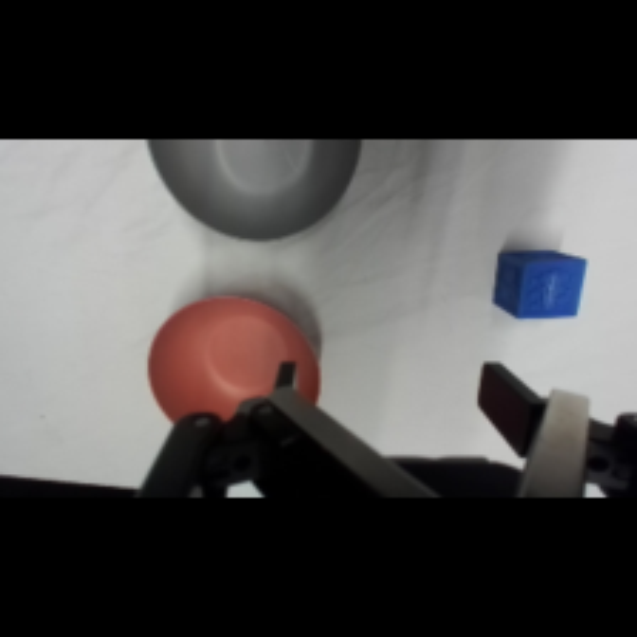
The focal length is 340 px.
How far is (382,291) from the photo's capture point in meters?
0.373

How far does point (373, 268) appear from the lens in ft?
1.197

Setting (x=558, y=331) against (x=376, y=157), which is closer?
(x=376, y=157)

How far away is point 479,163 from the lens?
0.330 m

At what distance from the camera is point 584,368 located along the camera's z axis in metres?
0.395

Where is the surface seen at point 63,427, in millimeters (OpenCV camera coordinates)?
(-327, 135, 440)

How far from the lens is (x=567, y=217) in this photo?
34.3cm

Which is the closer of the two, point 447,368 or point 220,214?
point 220,214

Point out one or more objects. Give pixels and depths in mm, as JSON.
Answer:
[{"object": "pink bowl", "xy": [228, 356], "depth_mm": 400}, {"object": "blue cube", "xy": [538, 282], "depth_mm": 312}]

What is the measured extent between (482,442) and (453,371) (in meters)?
0.109

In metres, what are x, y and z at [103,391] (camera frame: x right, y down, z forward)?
(-0.265, 0.084, 0.422)

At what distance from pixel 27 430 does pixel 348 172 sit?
19.92 inches

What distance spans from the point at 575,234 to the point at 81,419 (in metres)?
0.607

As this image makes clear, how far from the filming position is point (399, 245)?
35.7cm

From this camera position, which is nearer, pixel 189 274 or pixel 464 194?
pixel 464 194

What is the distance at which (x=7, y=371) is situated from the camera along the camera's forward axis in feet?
1.365

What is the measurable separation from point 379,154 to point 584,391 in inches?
14.10

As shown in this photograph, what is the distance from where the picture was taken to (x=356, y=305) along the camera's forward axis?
0.378 metres
